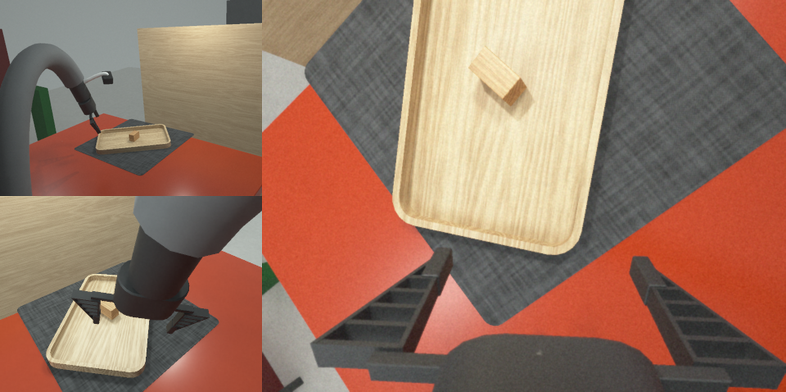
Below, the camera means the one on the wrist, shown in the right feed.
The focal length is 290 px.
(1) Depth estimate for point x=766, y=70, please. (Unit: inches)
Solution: roughly 10 in
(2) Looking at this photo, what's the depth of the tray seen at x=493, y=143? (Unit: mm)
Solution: roughly 301 mm
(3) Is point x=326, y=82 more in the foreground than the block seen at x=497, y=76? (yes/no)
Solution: no
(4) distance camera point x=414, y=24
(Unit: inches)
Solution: roughly 11 in
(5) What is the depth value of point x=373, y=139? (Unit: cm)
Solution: roughly 33 cm
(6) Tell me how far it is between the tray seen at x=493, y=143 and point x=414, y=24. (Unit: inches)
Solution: roughly 6 in
